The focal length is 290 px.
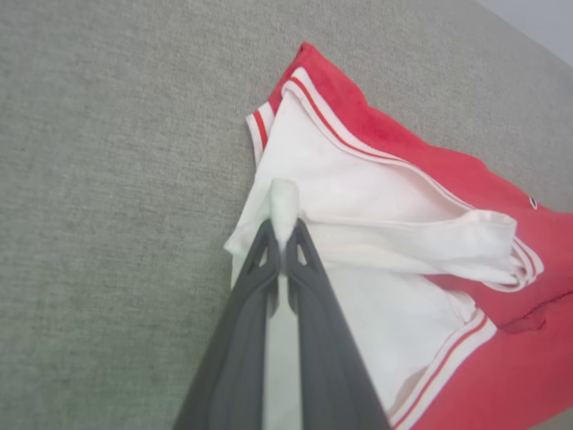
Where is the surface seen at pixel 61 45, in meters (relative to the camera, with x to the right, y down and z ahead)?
(-0.107, -0.080, 0.135)

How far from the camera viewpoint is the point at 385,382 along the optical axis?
0.469 ft

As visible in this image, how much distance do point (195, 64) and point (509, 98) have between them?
0.273 metres

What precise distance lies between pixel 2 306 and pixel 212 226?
8.1 cm

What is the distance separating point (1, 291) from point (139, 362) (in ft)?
0.188

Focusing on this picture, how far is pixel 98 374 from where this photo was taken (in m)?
0.116

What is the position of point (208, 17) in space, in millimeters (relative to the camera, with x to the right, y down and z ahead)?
(-45, -115, 166)

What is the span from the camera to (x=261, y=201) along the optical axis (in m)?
0.142

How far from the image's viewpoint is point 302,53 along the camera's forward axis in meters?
0.171

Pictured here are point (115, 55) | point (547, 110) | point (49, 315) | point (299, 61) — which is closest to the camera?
point (49, 315)

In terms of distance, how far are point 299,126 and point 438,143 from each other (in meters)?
0.109

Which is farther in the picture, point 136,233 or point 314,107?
point 314,107

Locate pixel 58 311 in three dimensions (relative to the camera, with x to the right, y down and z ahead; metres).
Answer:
(-0.087, 0.037, 0.113)

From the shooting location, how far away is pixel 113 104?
5.33 inches

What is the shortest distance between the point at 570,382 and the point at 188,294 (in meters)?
0.268

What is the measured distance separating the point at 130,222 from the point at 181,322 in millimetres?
48

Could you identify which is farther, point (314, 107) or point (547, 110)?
point (547, 110)

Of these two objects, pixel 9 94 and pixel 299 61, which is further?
pixel 299 61

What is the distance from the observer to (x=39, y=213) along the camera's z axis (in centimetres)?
11.7

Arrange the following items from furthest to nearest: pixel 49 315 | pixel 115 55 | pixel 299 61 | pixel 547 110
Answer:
pixel 547 110 → pixel 299 61 → pixel 115 55 → pixel 49 315

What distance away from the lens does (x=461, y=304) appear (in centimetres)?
16.4

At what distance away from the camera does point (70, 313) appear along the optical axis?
0.114 m

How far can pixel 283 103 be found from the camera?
158mm
